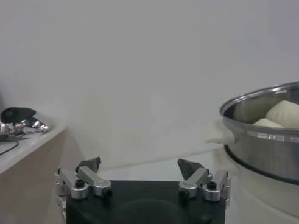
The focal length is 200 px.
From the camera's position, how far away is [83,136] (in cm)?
73.8

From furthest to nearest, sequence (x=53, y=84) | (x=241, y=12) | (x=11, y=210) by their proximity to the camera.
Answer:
1. (x=11, y=210)
2. (x=53, y=84)
3. (x=241, y=12)

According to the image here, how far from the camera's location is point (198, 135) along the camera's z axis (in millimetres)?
719

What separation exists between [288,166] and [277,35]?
0.522 meters

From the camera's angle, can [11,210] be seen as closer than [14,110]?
No

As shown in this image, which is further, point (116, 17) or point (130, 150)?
point (130, 150)

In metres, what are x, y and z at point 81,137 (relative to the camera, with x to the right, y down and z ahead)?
(-0.257, 0.098, 0.740)

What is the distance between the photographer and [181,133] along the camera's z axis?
721 millimetres

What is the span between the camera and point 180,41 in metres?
0.657

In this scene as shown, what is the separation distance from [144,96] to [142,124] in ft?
0.332

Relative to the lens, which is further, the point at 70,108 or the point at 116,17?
the point at 70,108

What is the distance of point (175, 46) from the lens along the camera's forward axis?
661 mm

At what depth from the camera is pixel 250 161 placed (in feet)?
1.007

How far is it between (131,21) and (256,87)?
0.458 metres

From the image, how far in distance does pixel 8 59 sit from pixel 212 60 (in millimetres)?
720

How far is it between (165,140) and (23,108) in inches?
20.19

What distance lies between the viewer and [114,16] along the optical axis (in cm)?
65.0

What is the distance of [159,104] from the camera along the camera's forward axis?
2.308 feet

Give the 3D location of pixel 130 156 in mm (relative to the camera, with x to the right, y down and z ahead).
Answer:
(-72, 168, 748)

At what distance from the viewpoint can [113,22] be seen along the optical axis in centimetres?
65.4

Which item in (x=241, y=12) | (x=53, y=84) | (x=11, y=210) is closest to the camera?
(x=241, y=12)

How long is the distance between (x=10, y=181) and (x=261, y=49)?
1070 millimetres

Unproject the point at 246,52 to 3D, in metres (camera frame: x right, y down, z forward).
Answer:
(0.302, -0.186, 0.652)
